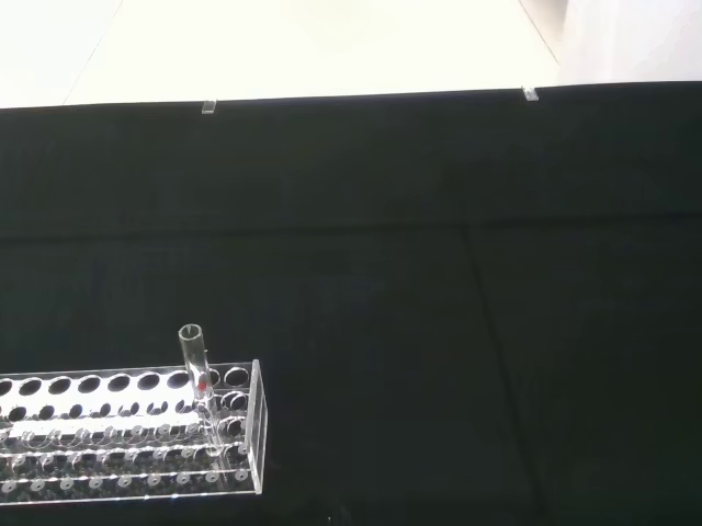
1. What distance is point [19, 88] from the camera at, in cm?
161 cm.
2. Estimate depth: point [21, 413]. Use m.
0.54 m.
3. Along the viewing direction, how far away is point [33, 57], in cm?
170 cm.
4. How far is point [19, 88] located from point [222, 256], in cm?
113 cm.
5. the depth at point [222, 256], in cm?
77 cm.
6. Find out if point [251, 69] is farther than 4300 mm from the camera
No.
